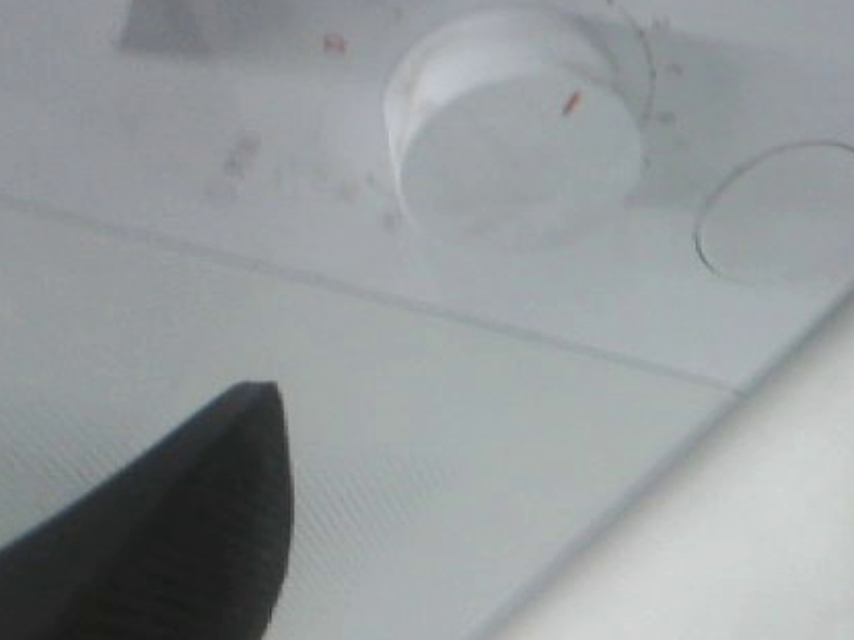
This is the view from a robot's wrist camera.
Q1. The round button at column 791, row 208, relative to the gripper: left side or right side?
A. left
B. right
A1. B

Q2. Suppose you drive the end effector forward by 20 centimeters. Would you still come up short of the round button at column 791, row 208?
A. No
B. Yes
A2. A

